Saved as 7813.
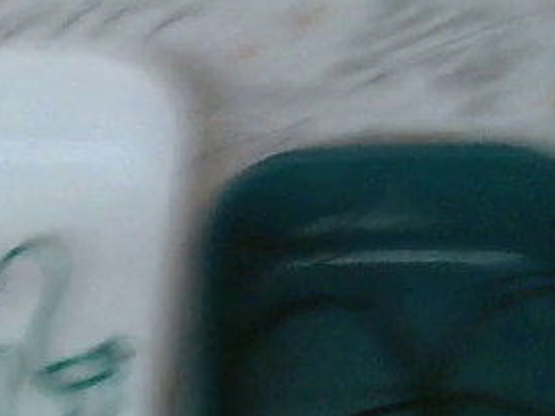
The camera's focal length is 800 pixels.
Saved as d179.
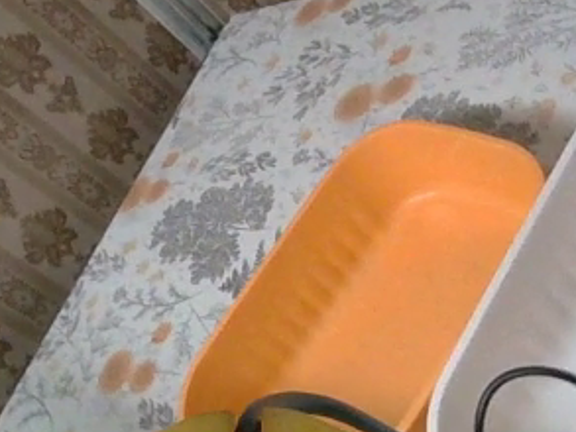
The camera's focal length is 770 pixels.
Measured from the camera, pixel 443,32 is 62 cm away.
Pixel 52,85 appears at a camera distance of 84 cm.
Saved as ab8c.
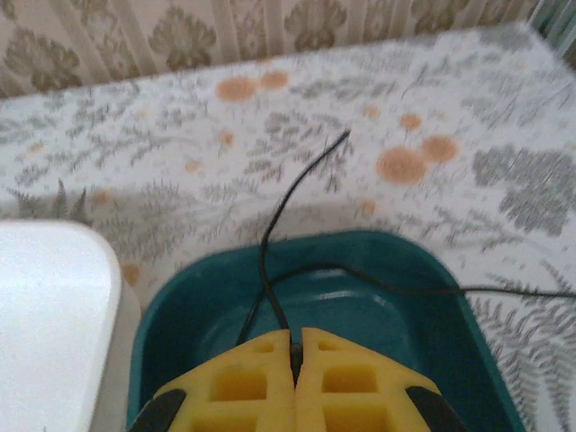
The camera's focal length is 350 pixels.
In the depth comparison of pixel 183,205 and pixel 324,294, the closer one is pixel 324,294.
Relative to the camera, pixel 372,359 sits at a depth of 7 cm.
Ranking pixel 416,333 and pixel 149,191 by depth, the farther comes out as pixel 149,191.
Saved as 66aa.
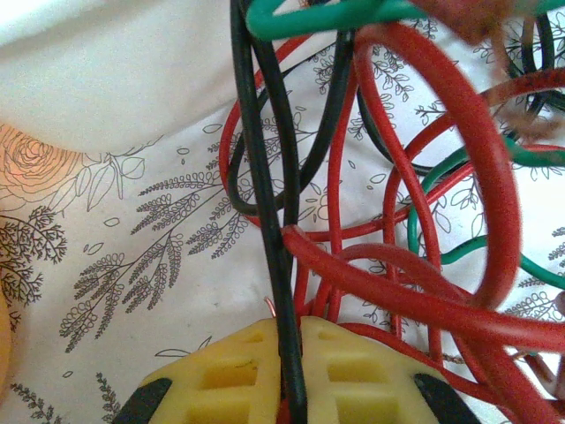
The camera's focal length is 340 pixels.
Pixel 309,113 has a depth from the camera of 12 cm.
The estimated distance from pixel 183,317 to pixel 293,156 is 7 cm.
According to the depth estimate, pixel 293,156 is 7 cm from the camera.
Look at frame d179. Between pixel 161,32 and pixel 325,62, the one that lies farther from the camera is pixel 161,32.
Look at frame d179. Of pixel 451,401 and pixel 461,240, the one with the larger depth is pixel 461,240.
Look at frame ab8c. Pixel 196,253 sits 26 cm from the camera.
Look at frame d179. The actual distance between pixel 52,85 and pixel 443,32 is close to 44 cm.
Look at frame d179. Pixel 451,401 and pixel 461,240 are 15 cm apart.
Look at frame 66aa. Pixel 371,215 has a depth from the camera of 11 cm.
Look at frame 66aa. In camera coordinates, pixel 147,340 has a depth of 11 cm.
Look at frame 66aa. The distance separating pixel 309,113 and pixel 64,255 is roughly 10 cm.
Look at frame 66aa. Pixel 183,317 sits 11 cm from the camera.
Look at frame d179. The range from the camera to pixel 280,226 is 62 cm.
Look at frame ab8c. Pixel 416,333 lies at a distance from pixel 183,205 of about 20 cm.
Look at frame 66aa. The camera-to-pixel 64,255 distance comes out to 12 cm.
